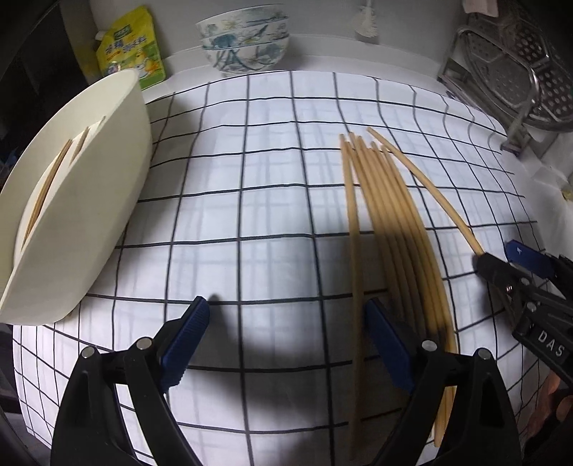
* **the point at 330,195 depth estimate (cm):** 14.9
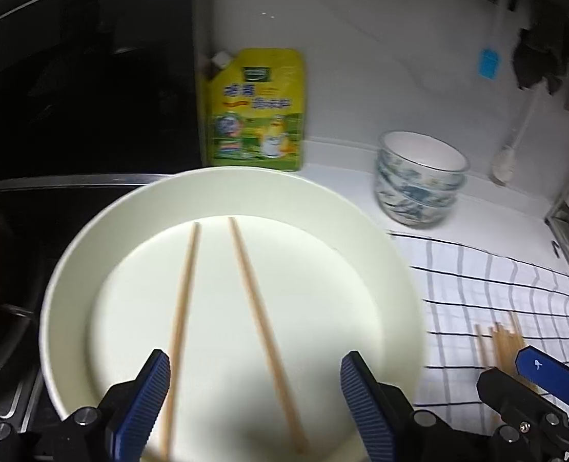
* **the point at 286,436 depth estimate (cm):** 19.1
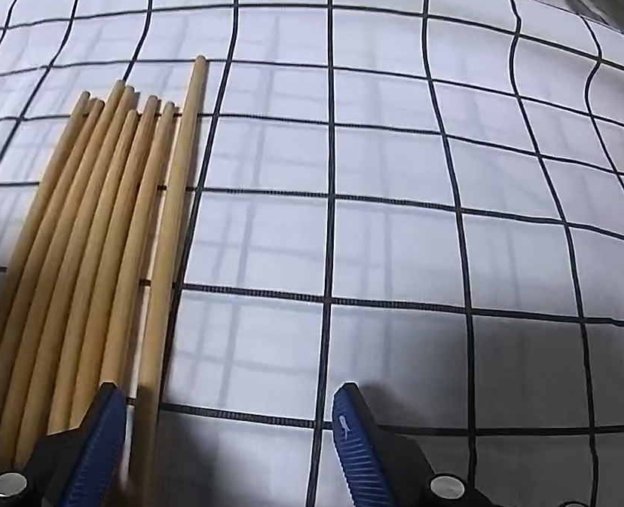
* **the point at 458,370 depth estimate (cm):** 13.6
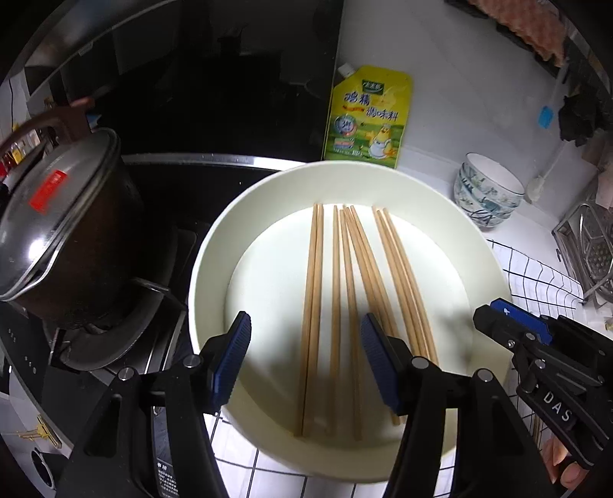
* **the point at 118,234 depth estimate (cm):** 14.4
